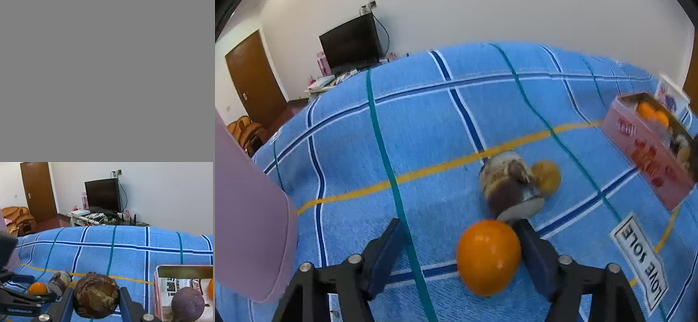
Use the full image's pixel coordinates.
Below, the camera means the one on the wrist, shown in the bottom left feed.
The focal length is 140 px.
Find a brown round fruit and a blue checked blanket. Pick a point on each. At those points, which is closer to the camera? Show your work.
Brown round fruit: pixel (96, 297), depth ≈ 10.6 cm
Blue checked blanket: pixel (163, 246), depth ≈ 27.5 cm
Depths: 10.6 < 27.5
Closer to the camera: brown round fruit
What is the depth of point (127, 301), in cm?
10.0
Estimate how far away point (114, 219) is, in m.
1.639
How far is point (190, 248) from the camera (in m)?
0.249
